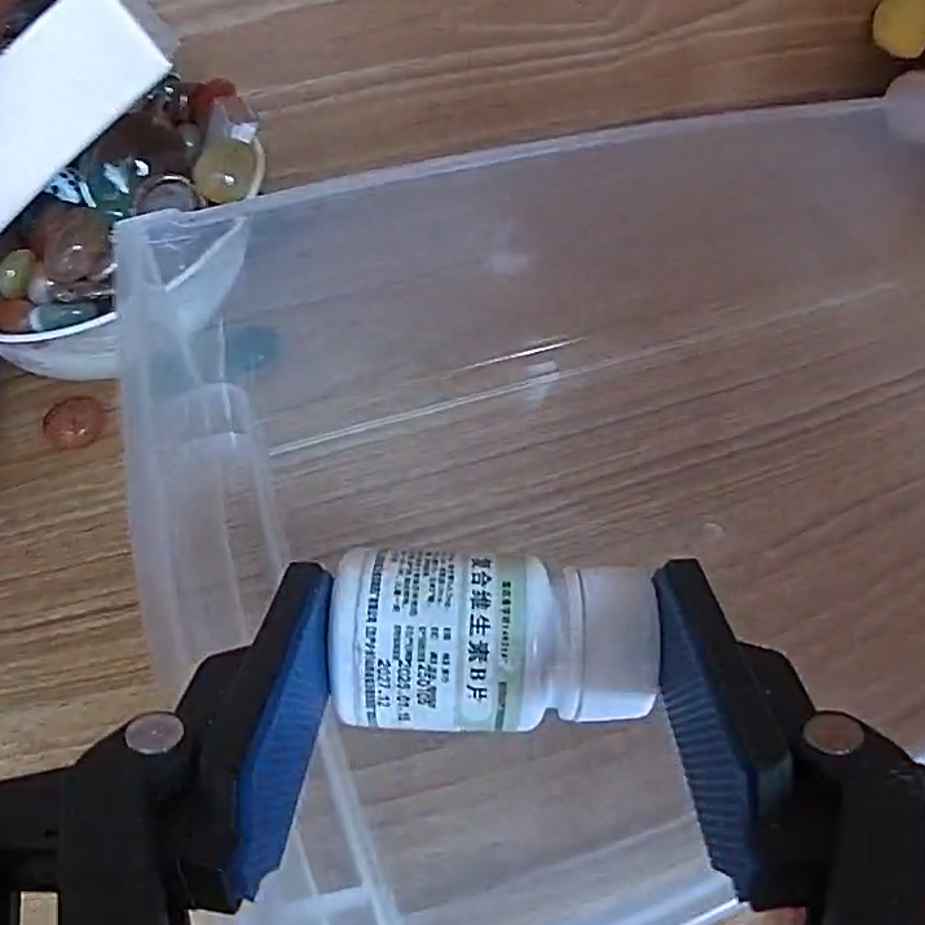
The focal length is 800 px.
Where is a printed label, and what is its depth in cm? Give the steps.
Location: (443, 622)
Edges: (356, 637), (525, 644)
Apparent size = sqrt((525 - 356)^2 + (644 - 637)^2) = 169 px
Physical size ≈ 2.4 cm
Depth = focal length * physical size / apparent size = 800 * 2.4 / 169 = 11.4 cm
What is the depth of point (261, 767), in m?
0.08
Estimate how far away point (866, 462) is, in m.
0.22
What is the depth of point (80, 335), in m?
0.18
